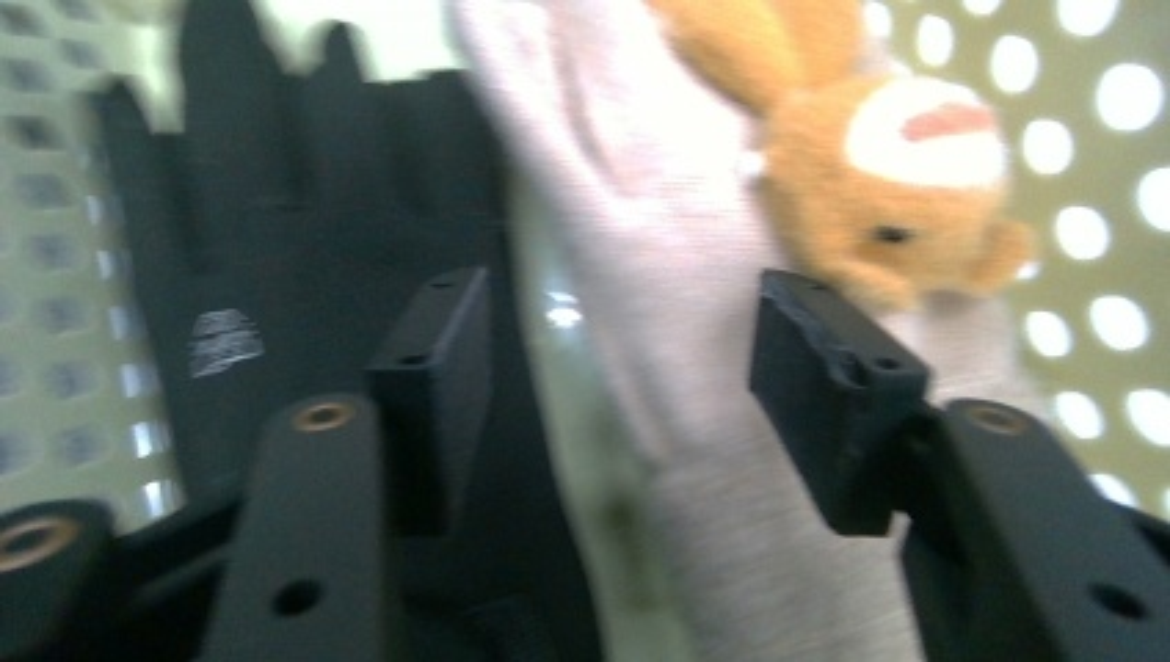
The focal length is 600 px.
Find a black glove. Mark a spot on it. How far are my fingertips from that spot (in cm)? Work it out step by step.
Where the fingertips would meet: pixel (638, 342), depth ≈ 11.2 cm
Black glove: pixel (315, 199), depth ≈ 14.7 cm
Forward = object depth − fingertip depth = 14.7 − 11.2 = 3.5 cm
Right of the fingertips ≈ -7.6 cm
Down from the fingertips ≈ -3.4 cm
Total distance = √(forward² + right² + down²) = √(3.5² + (-7.6)² + (-3.4)²) = 9.0 cm
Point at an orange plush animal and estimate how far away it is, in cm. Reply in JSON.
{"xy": [884, 144], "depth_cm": 11.4}
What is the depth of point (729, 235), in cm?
11.8
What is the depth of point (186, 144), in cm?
15.3
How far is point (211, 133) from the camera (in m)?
0.152
